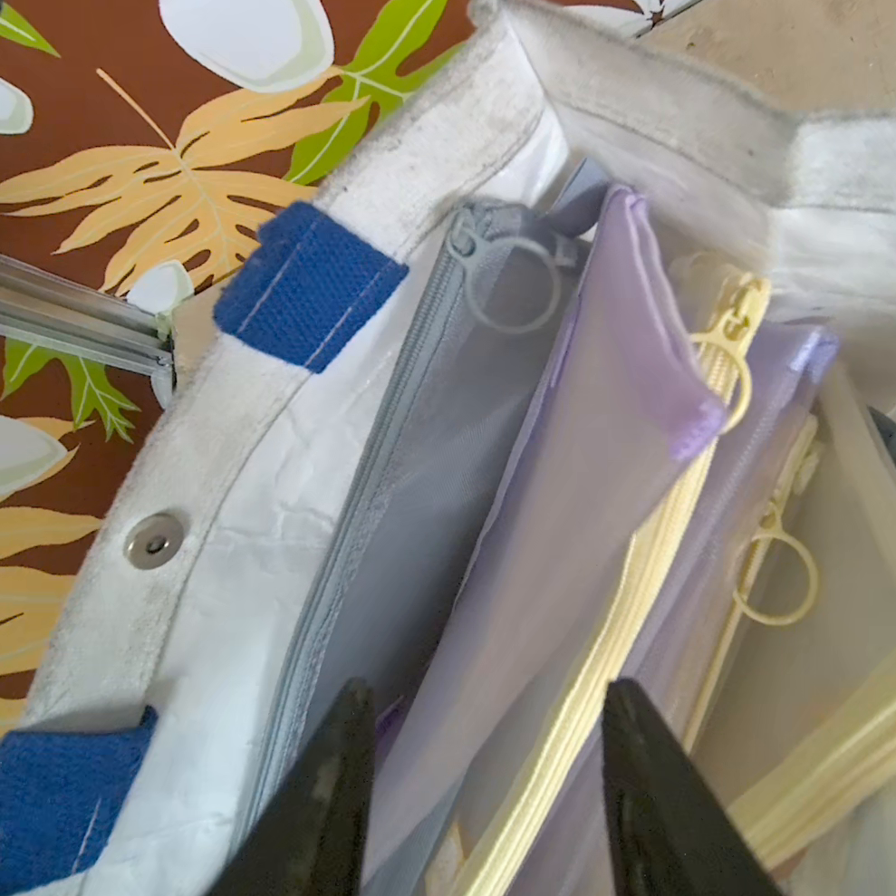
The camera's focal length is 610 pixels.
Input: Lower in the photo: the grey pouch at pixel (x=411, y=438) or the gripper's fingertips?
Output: the gripper's fingertips
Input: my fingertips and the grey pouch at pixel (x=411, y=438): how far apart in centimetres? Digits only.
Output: 9.0
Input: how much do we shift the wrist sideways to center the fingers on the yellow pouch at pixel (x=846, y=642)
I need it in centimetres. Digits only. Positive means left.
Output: -8.2
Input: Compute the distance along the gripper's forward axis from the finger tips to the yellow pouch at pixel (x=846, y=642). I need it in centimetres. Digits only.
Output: 3.5
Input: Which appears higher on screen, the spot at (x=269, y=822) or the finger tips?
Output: the finger tips
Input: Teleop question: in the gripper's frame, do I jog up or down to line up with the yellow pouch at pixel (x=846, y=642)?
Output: down
